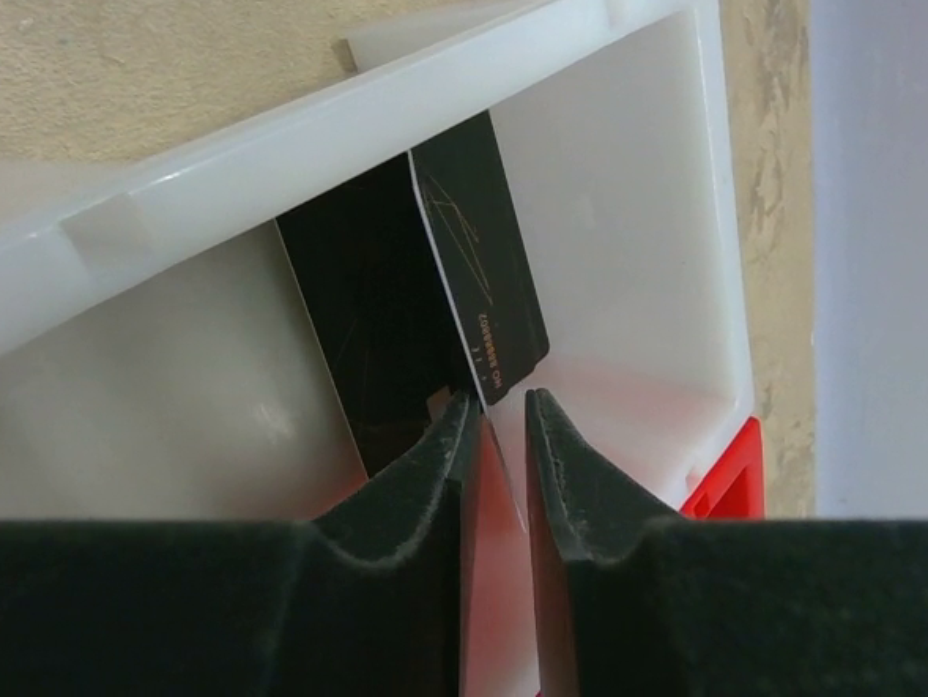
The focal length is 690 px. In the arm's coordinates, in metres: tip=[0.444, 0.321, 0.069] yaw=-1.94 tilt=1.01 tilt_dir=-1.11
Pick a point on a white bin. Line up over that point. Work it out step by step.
White bin: pixel (76, 365)
Where the gripper would land: (392, 366)
Gap right in the image ≈ -0.067 m
Gap up in the image ≈ 0.012 m
Image right, in the arm's axes = (cos(yaw), sin(yaw)) = (cos(-1.94), sin(-1.94)) = (-0.361, -0.933)
Image up, in the arm's axes = (-sin(yaw), cos(yaw)) = (0.933, -0.361)
Move = gap right × image right + gap up × image up = -0.067 × (-0.361, -0.933) + 0.012 × (0.933, -0.361) = (0.035, 0.058) m
Target = tip + move = (0.444, 0.321) + (0.035, 0.058) = (0.479, 0.379) m
Distance to move = √(0.035² + 0.058²) = 0.068 m
Lined up already (within 0.02 m)? 0.068 ≥ 0.02, so no
